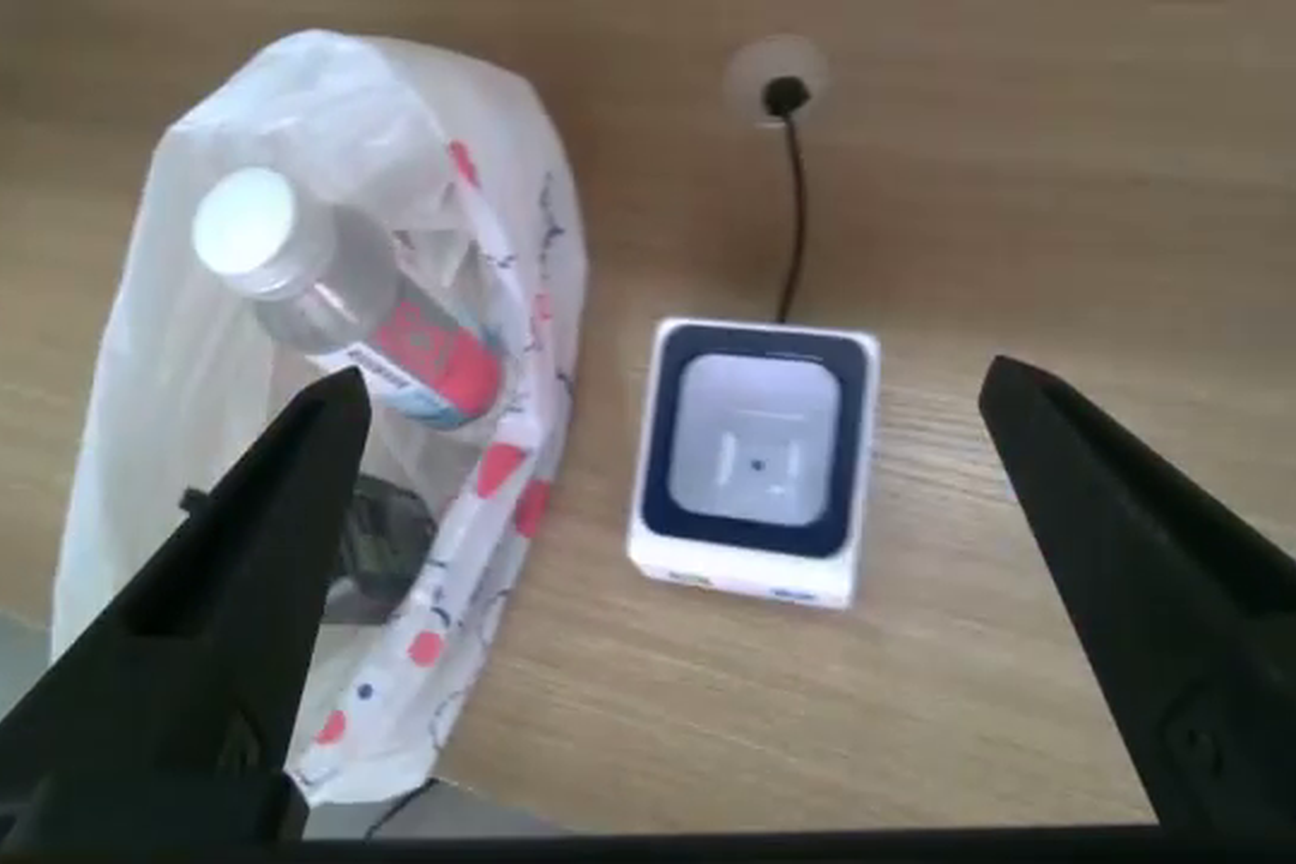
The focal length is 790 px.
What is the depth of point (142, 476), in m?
0.347
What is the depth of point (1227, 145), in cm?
35.8
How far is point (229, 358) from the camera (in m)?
0.390
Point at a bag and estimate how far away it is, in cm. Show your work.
Location: (363, 94)
Edges: (102, 349), (552, 475)
Span in pixels = √((552 - 102)² + (475 - 349)²) = 467 px
Actual span ≈ 20.7 cm
Distance = focal length × actual span / span in pixels = 790 × 20.7 / 467 = 35.0 cm
